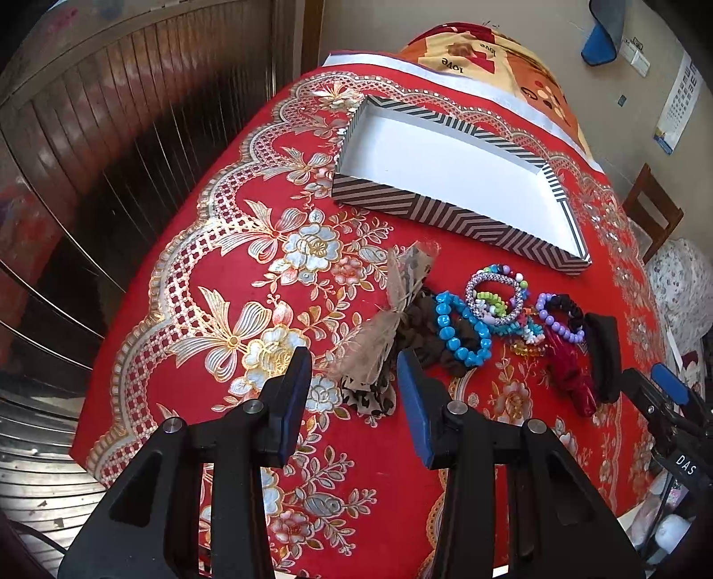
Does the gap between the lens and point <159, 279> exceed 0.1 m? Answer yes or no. yes
